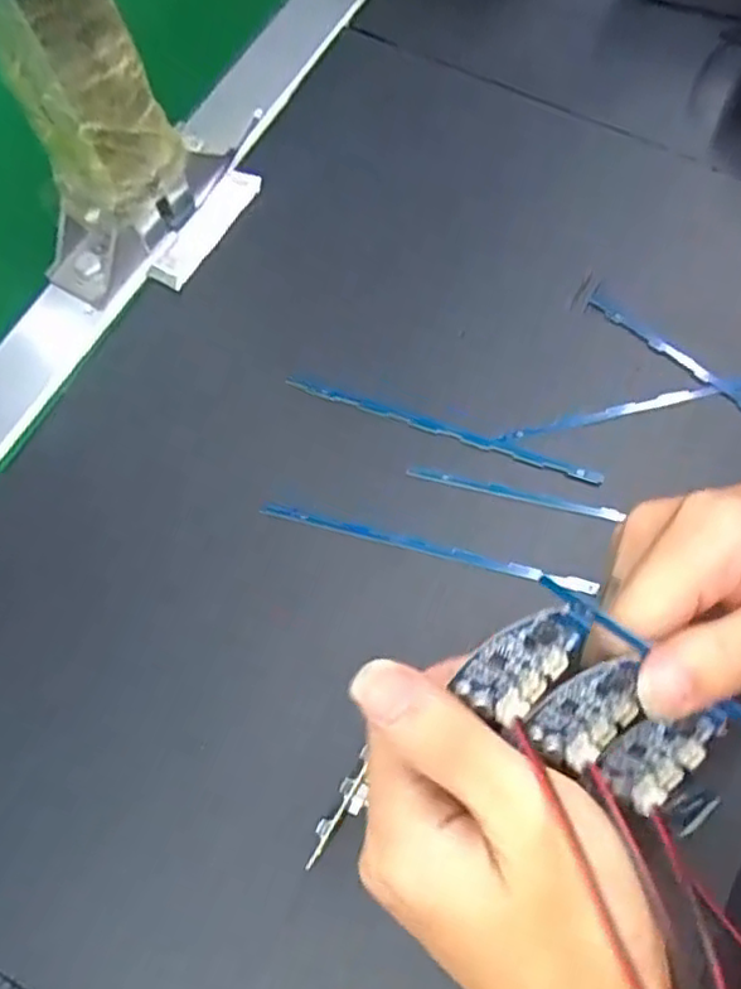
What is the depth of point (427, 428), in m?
0.37
